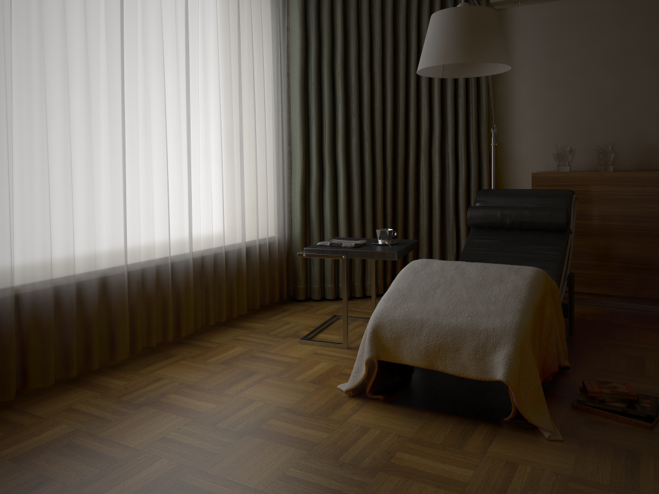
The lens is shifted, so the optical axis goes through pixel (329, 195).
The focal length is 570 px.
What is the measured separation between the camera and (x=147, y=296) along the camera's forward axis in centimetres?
291

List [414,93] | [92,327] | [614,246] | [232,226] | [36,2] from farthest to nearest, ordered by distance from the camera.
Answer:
1. [414,93]
2. [614,246]
3. [232,226]
4. [92,327]
5. [36,2]

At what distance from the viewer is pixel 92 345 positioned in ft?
8.51

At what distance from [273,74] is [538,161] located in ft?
6.98

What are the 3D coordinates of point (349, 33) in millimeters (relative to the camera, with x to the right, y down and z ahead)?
(138, -1148, 4008)

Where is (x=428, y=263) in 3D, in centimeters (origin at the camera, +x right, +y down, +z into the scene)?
(45, 31, 259)

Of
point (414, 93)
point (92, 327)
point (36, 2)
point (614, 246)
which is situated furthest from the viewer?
point (414, 93)

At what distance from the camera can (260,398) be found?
235 centimetres

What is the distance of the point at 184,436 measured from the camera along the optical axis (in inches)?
79.8

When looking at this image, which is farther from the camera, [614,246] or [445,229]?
[445,229]

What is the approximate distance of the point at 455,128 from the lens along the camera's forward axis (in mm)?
4323

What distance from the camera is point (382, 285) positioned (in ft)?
13.6

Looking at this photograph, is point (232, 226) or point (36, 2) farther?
point (232, 226)

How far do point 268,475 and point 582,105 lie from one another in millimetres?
3524

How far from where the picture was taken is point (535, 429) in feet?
6.69

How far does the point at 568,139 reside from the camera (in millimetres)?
4242

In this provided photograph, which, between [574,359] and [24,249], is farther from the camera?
[574,359]

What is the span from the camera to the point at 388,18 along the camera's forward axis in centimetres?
408

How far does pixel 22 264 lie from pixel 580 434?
225 centimetres

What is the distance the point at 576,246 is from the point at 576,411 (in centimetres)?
187

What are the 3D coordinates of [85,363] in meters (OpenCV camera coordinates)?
(-1.12, 0.77, 2.60)

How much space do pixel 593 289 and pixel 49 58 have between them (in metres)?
3.48

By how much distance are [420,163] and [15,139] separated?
2.76m
